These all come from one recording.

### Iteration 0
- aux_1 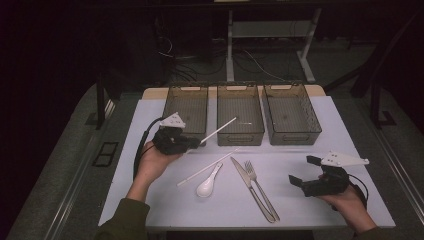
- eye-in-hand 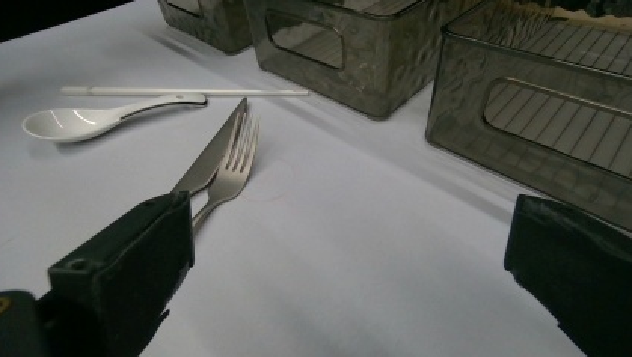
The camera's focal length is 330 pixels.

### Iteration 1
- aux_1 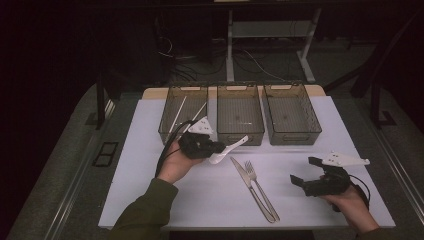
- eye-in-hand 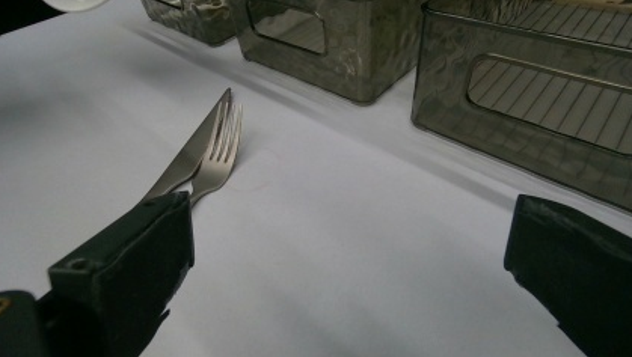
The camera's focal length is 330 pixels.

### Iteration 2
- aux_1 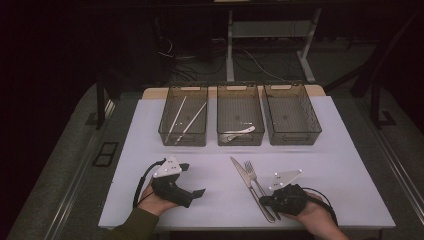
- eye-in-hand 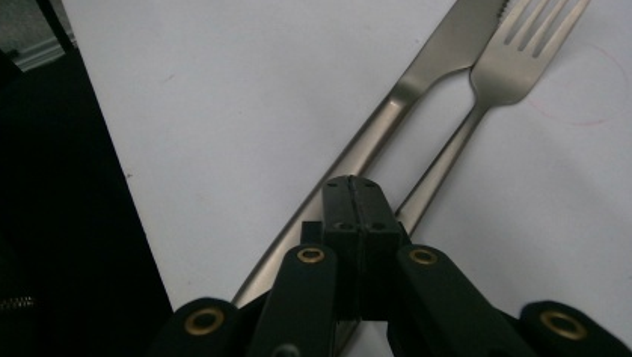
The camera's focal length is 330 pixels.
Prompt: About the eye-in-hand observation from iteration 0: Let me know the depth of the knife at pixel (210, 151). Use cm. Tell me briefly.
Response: 23.4 centimetres, roughly.

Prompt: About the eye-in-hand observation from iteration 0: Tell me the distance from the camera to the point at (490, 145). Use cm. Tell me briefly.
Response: I'd estimate 19.4 centimetres.

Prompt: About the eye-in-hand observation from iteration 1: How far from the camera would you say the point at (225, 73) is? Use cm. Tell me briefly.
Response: Maybe 29.8 centimetres.

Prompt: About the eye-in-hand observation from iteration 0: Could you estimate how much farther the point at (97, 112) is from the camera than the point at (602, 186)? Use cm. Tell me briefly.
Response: Just about 10.5 centimetres.

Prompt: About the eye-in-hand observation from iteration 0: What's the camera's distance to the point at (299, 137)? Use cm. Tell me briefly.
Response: It's about 24.0 centimetres away.

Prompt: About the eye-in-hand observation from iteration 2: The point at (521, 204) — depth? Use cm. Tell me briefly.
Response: Approximately 10.9 centimetres.

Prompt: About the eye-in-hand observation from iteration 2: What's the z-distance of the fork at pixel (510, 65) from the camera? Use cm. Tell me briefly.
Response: About 12.5 centimetres.

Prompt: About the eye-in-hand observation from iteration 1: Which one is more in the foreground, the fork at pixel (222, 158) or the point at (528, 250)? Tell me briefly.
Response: I'd say the point at (528, 250).

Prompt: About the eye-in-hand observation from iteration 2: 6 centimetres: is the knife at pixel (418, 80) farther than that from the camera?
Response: Yep.

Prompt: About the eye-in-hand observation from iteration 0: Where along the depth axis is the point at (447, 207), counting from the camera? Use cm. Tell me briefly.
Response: It's about 18.5 centimetres away.

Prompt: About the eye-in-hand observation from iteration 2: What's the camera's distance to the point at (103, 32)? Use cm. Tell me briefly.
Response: It's 15.3 centimetres away.

